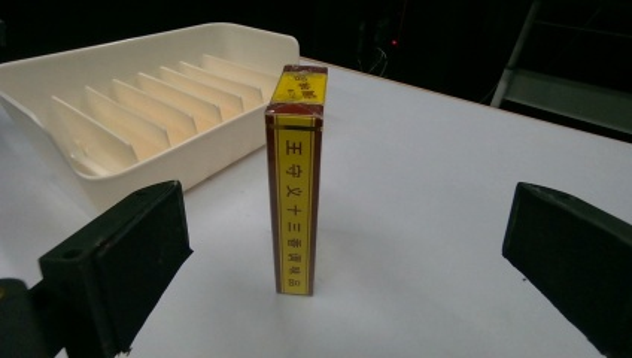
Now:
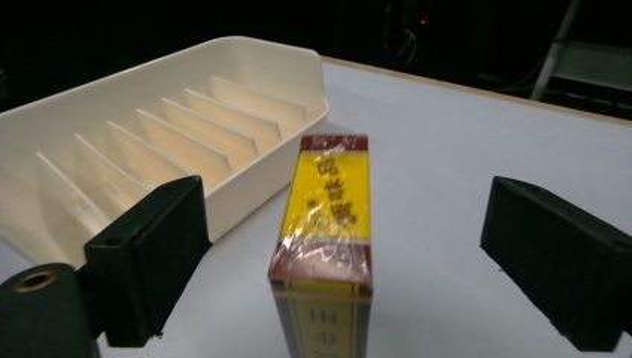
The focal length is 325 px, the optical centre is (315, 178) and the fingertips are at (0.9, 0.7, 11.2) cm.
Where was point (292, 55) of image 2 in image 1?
[275, 41]
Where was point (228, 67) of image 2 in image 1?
[218, 48]
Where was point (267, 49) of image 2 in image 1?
[253, 35]
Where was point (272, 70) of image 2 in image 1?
[256, 53]
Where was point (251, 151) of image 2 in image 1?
[238, 108]
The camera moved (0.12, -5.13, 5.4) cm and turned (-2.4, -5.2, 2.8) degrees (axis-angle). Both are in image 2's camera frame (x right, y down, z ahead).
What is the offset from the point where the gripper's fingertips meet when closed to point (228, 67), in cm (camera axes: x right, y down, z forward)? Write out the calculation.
Match in image 1: (218, 48)
Lens distortion: small
Without the rotation = (218, 48) rotated by (2.4, 5.2, -2.8) degrees = (242, 39)
Shift in y = 39 − 67 = -28 px
Pixels from centre = 39 − 178 = -139 px
Depth = (focal length × move down − pixels from centre × move ahead) ÷ shift = (325 × (-5.13) − (-139) × 5.4) ÷ (-28) = (-1667.25 − (-750.6)) ÷ (-28) = -916.65 ÷ (-28) = 32.7 cm
Right of the camera = (x − centre x) × depth ÷ focal length = (228 − 315) × 32.7 ÷ 325 = -8.8 cm
Down from the camera = (y − centre y) × depth ÷ focal length = (67 − 178) × 32.7 ÷ 325 = -11.2 cm
From the fingertips = (right, down, depth) − fingertips = (-8.8, -11.2, 32.7) − (0.9, 0.7, 11.2) = (-9.7, -11.9, 21.5) cm
Between the fingers? no
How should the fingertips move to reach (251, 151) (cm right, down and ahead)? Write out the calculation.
Match in image 1: (238, 108)
Lens distortion: small
Without the rotation = (238, 108) rotated by (2.4, 5.2, -2.8) degrees = (264, 98)
Shift in y = 98 − 151 = -53 px
Pixels from centre = 98 − 178 = -80 px
Depth = (focal length × move down − pixels from centre × move ahead) ÷ shift = (325 × (-5.13) − (-80) × 5.4) ÷ (-53) = (-1667.25 − (-432)) ÷ (-53) = -1235.25 ÷ (-53) = 23.3 cm
Right of the camera = (x − centre x) × depth ÷ focal length = (251 − 315) × 23.3 ÷ 325 = -4.6 cm
Down from the camera = (y − centre y) × depth ÷ focal length = (151 − 178) × 23.3 ÷ 325 = -1.9 cm
From the fingertips = (right, down, depth) − fingertips = (-4.6, -1.9, 23.3) − (0.9, 0.7, 11.2) = (-5.5, -2.6, 12.1) cm
Between the fingers? no
